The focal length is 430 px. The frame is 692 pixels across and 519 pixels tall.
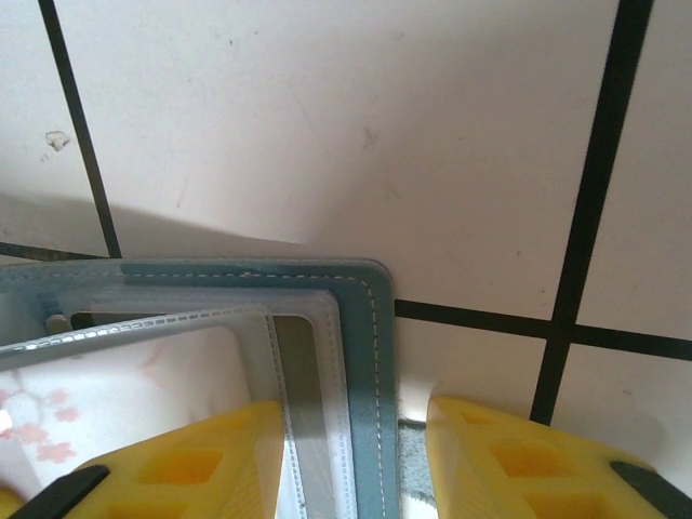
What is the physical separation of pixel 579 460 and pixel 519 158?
1.82 inches

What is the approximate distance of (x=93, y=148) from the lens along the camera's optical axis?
0.092m

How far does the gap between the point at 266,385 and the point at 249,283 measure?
2.2 cm

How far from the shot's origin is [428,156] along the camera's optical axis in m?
0.070

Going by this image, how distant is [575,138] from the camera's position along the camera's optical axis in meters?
0.063

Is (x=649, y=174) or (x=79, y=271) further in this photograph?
(x=79, y=271)

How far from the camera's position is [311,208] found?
0.081 m

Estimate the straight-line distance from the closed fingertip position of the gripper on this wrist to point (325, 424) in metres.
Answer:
0.006

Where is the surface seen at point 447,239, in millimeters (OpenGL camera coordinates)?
(18, 4, -75)

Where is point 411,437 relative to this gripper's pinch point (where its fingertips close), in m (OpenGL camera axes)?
(0.013, -0.005, -0.004)

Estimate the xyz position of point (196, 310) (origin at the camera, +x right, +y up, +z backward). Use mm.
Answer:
(-30, -9, -86)

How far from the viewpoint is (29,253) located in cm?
11.4

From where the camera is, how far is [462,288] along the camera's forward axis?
0.257 feet

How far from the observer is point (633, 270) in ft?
0.222

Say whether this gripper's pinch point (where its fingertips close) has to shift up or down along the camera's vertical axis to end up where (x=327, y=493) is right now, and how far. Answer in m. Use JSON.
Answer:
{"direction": "down", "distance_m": 0.021}

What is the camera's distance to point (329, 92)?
7.1 centimetres

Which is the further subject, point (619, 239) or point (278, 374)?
point (278, 374)

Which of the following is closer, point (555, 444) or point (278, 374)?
point (555, 444)

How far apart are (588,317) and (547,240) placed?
16 mm

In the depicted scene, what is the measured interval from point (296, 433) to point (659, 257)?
77 millimetres

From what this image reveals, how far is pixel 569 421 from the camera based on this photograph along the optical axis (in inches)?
3.25

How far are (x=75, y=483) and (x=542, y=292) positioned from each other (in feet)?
0.256

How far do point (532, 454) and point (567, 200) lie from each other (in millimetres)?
41

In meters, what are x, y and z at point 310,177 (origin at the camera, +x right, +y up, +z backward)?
(-0.006, 0.016, -0.079)

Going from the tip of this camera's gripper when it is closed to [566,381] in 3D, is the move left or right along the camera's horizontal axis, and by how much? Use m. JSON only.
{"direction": "right", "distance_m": 0.039}
